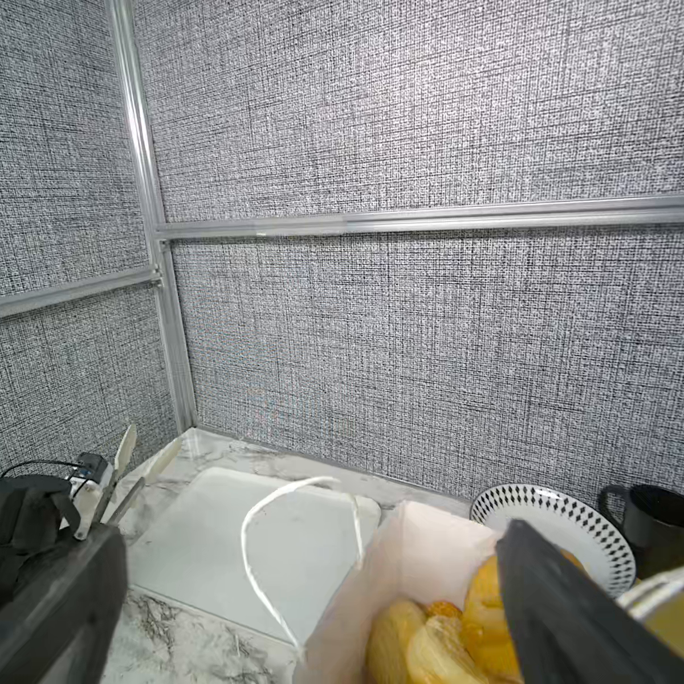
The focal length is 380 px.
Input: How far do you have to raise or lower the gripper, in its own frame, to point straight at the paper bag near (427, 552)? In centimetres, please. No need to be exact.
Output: Down by 22 cm
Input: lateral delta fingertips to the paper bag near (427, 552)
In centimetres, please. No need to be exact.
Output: Right by 10 cm
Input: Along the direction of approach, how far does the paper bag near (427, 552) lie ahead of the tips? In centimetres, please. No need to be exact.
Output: 15 cm
